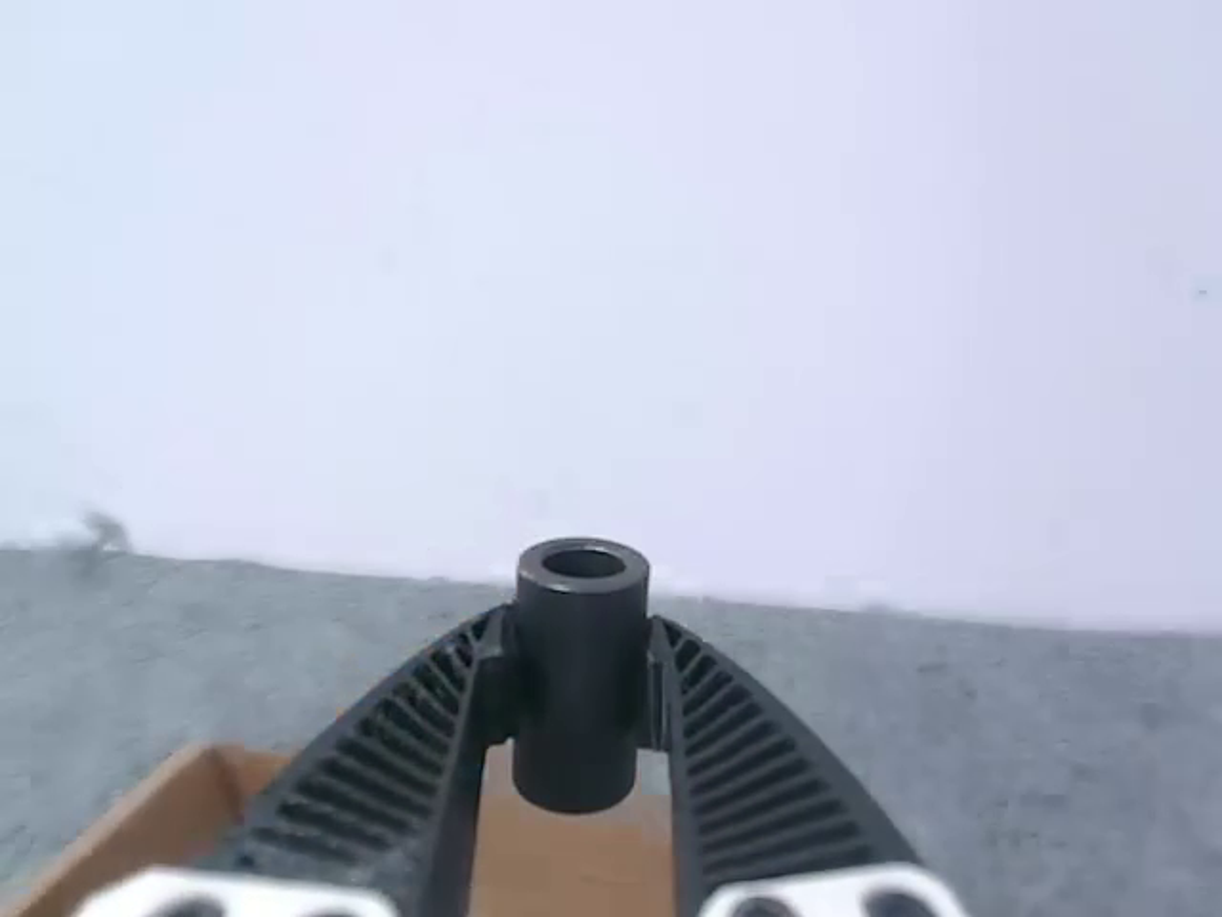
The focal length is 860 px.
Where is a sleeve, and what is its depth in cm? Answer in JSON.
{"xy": [583, 688], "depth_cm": 10.8}
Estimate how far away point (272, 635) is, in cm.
35.5
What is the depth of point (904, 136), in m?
0.277
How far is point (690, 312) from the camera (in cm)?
31.4
